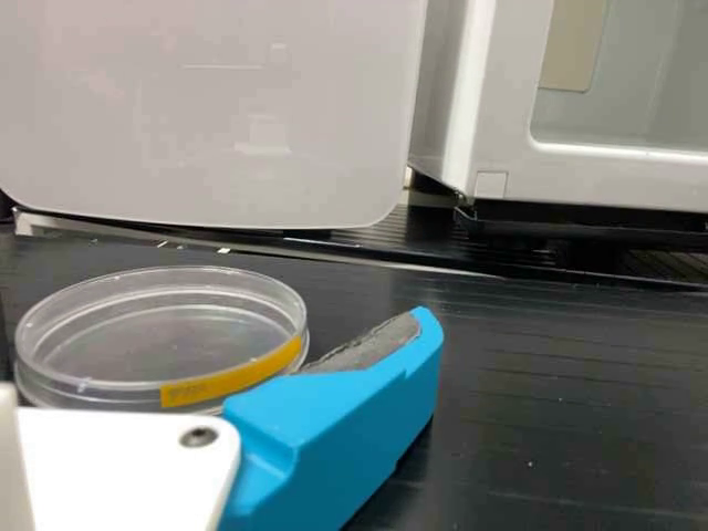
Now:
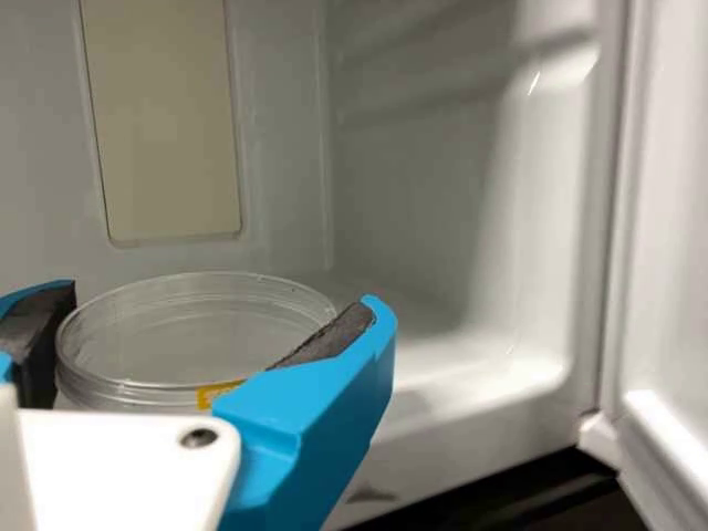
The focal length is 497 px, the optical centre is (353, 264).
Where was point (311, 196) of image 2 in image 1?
[669, 39]
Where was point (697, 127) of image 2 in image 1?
out of view
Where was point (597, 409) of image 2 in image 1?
out of view
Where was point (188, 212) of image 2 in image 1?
[578, 39]
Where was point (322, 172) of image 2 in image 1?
[684, 21]
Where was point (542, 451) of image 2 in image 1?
out of view
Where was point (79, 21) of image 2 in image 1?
out of view
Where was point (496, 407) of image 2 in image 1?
out of view
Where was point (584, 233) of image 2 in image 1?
out of view
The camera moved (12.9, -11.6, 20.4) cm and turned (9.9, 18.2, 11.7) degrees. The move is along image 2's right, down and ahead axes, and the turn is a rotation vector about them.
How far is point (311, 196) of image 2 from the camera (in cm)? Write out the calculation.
Same point in image 1: (669, 39)
Lens distortion: small
With the camera's turn undone = (669, 39) rotated by (-9.9, -18.2, -11.7) degrees = (435, 121)
Parallax in x = 435 - 311 = 124 px
Pixels from centre = 435 - 353 = 82 px
Depth = (focal length * move right - pixels from centre * move ahead) / parallax = (497 * 12.9 - 82 * 20.4) / 124 = (6411.3 - 1672.8) / 124 = 4738.5 / 124 = 38.2 cm
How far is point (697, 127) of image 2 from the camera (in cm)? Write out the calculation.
Same point in image 1: out of view, so can't triangulate
Depth ≈ 18.2 cm
